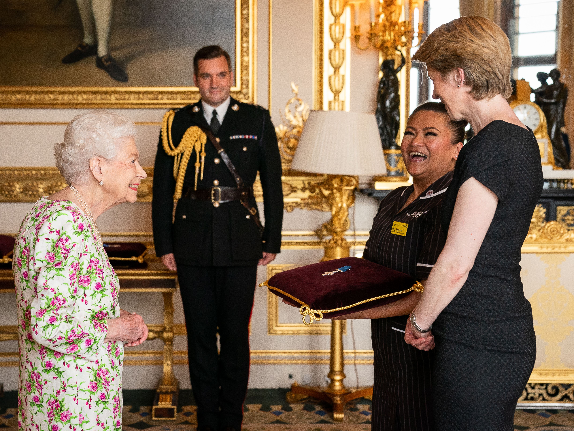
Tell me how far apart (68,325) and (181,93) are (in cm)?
242

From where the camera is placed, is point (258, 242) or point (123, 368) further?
point (123, 368)

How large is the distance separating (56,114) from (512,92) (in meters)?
3.00

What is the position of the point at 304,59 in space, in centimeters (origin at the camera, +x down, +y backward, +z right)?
(-100, -360, 11)

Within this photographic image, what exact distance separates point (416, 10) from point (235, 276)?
209 cm

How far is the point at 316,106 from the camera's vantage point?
363 cm

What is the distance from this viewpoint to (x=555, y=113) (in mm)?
3589

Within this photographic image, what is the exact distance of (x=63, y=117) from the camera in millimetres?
3586

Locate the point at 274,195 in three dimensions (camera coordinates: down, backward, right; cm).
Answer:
(-10, -295, -7)

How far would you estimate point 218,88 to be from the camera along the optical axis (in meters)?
2.76

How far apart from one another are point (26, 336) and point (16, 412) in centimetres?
204

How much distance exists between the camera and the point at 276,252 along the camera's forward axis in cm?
297

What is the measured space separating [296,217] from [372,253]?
6.14 feet

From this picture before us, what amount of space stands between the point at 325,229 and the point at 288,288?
6.37ft

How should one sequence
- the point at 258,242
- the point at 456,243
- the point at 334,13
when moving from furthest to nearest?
the point at 334,13
the point at 258,242
the point at 456,243

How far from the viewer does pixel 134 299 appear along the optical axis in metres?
3.68

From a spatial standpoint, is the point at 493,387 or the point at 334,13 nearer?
the point at 493,387

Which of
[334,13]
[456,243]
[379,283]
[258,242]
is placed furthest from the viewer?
[334,13]

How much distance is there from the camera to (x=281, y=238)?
3.28m

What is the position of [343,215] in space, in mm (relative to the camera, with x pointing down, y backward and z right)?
(2, -3302, 333)

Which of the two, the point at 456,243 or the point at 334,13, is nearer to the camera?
the point at 456,243

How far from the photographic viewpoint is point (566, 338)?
317 centimetres

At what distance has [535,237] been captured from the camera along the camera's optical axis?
319cm
